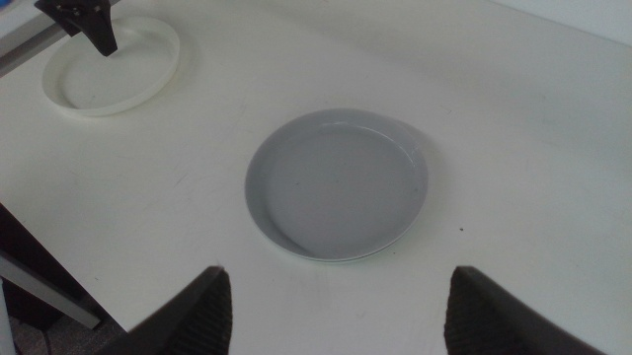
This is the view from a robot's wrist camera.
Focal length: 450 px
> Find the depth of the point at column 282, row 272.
40.5 cm
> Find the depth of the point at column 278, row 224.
43.1 cm
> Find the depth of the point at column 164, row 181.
48.6 cm
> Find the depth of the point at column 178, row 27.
65.6 cm
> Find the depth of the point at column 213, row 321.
10.1 cm
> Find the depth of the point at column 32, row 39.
70.6 cm
